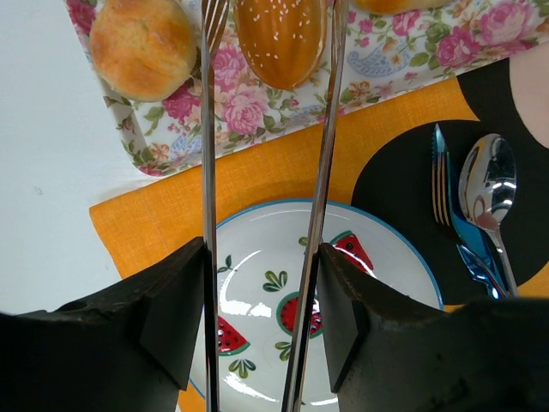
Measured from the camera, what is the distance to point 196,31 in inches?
8.96

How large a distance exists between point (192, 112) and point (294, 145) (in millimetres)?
78

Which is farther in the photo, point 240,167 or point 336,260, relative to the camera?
point 240,167

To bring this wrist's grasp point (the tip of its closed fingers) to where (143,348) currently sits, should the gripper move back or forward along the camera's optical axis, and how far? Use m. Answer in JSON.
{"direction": "back", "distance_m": 0.070}

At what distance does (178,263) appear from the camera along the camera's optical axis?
0.113 metres

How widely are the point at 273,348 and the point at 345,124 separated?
182 millimetres

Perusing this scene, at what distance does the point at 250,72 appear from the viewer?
0.233 m

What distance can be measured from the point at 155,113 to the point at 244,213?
3.88 inches

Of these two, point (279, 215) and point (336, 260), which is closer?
point (336, 260)

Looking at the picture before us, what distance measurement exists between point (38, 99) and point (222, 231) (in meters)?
0.175

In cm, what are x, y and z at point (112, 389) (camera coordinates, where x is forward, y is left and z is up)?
(6.8, 3.3, -3.7)

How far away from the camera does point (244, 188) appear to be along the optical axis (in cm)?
24.5

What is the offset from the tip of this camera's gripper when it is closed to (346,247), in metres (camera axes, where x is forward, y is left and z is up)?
(0.096, -0.058, -0.011)

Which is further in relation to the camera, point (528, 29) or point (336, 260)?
point (528, 29)

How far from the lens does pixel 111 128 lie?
0.253 metres

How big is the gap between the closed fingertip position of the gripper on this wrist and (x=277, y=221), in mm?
93

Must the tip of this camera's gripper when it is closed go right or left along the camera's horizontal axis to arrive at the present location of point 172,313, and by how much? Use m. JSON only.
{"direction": "left", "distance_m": 0.024}

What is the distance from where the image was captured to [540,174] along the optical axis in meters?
0.228

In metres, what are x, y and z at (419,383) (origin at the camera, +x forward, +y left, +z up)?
(0.046, -0.020, -0.024)

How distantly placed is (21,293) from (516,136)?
1.354 ft

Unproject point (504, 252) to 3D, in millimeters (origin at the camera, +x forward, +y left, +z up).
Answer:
(236, -163, -31)

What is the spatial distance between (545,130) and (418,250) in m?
0.114

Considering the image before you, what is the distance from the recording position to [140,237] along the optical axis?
261 millimetres

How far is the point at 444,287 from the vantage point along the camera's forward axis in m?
0.251

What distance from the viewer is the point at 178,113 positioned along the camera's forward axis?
0.800ft
